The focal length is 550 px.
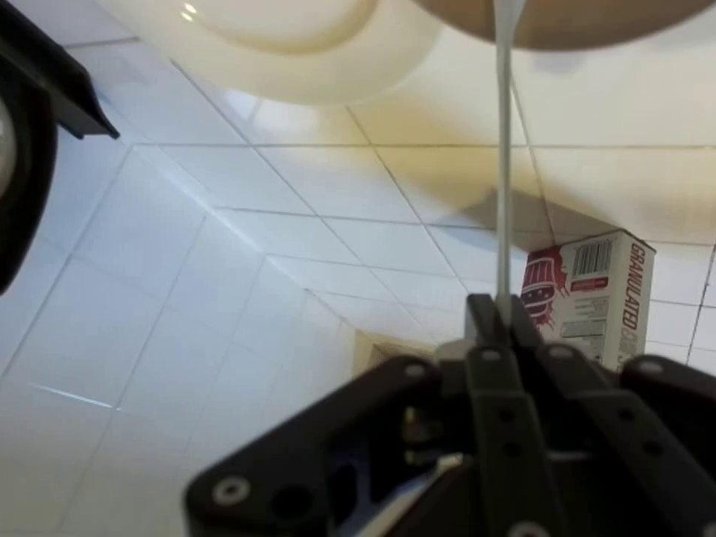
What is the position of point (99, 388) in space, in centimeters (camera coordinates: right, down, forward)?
(-23.4, 10.9, 51.8)

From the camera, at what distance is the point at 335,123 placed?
382mm

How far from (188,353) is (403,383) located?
0.534 metres

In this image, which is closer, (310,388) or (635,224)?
(635,224)

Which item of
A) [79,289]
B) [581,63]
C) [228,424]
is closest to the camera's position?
[581,63]

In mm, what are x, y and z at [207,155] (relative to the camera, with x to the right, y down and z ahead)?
(-132, -100, 495)

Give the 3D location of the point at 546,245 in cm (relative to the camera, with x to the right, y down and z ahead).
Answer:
(15.5, -1.9, 44.0)

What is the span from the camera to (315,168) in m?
0.450

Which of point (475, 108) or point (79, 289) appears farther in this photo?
point (79, 289)

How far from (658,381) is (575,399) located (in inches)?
0.92

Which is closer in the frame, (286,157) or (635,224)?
(635,224)

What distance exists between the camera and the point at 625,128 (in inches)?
11.50

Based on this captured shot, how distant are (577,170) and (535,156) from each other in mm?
29

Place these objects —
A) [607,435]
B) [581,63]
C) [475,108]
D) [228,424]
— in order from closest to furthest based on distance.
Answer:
1. [607,435]
2. [581,63]
3. [475,108]
4. [228,424]

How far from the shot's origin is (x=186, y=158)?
516 millimetres

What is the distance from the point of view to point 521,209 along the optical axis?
0.405 m

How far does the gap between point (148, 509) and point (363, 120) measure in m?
0.457

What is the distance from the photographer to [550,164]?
1.124 feet

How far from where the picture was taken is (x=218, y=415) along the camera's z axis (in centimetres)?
65.6

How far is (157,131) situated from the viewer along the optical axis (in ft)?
1.585

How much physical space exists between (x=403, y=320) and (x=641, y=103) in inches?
20.95

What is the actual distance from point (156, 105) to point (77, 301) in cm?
18.5

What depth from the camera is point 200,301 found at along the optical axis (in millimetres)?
616
